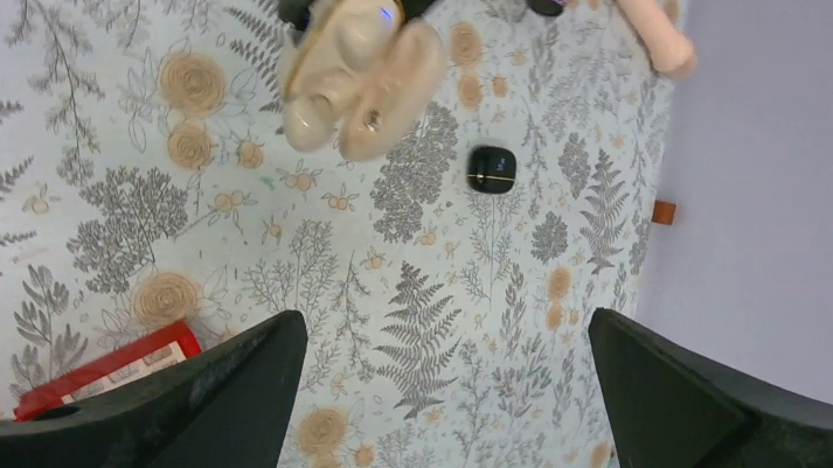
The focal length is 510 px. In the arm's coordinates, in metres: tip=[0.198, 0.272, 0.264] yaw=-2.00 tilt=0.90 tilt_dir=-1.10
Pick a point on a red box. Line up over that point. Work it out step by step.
Red box: at (167, 346)
Going straight down, the gripper lands at: (219, 223)
Offset right in the image: about -0.043 m
Offset up in the image: about -0.080 m
Image right, in the arm's axes = (cos(yaw), sin(yaw)) = (cos(-2.00), sin(-2.00)) = (-0.416, -0.909)
Image up, in the arm's axes = (-sin(yaw), cos(yaw)) = (0.909, -0.416)
Move = offset right * image right + offset up * image up = -0.043 * (-0.416, -0.909) + (-0.080) * (0.909, -0.416) = (-0.055, 0.072) m
New position = tip + move = (0.198, 0.272) + (-0.055, 0.072) = (0.143, 0.344) m
Length of the move = sqrt((-0.055)^2 + 0.072^2) = 0.091 m
Lined up before moving (within 0.02 m)? 0.091 >= 0.02, so no
